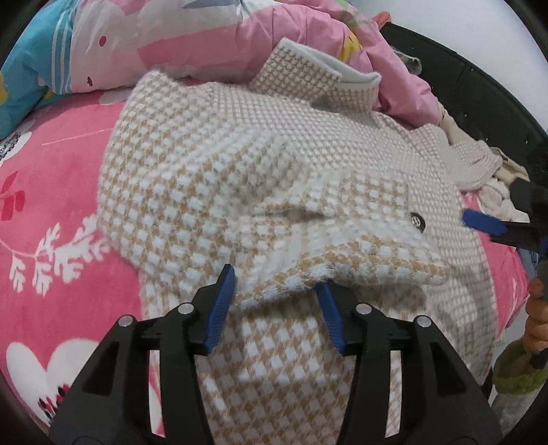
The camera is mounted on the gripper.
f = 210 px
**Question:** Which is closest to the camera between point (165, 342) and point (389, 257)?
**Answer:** point (165, 342)

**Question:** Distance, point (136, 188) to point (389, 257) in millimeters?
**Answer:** 162 mm

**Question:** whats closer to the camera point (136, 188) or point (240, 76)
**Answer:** point (136, 188)

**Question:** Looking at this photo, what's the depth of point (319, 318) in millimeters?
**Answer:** 128 mm

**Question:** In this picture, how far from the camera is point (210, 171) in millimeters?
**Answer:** 132 mm

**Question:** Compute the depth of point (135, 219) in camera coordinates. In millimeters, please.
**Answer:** 115 mm

